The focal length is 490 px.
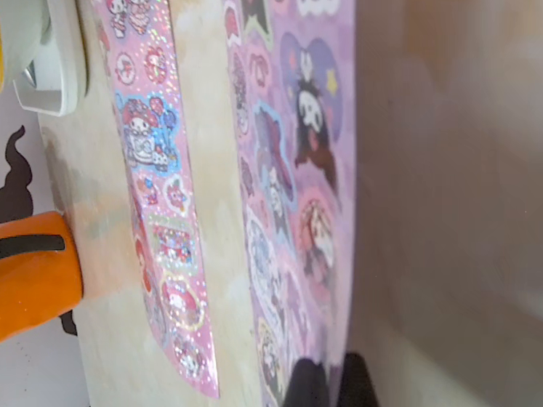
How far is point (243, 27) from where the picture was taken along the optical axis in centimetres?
12.5

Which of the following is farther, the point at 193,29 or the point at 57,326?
the point at 57,326

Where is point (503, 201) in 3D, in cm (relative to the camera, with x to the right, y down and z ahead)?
(3.8, -0.1, 7.7)

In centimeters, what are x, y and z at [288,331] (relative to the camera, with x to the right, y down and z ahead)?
(0.5, 3.1, 14.1)

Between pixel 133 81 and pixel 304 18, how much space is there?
0.390 ft

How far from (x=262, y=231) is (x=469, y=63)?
0.082 metres

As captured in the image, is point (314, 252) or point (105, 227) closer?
point (314, 252)

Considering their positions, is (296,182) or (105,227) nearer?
(296,182)

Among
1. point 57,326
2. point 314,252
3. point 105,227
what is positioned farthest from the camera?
point 57,326

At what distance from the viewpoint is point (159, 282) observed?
0.240 m

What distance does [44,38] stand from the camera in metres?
0.334

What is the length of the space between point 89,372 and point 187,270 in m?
0.378

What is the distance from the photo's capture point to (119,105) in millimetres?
221

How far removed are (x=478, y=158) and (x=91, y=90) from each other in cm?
25.6

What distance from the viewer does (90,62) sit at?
0.909 feet

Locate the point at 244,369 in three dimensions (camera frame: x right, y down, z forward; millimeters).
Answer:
(-8, 53, 191)

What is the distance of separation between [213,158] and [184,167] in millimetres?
24

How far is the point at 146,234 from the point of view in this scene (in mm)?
239

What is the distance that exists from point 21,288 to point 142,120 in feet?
0.913

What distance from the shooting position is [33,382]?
0.621 m

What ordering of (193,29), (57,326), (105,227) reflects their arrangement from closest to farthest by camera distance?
(193,29)
(105,227)
(57,326)

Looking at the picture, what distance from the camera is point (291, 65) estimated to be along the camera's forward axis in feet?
0.348

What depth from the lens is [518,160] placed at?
72mm
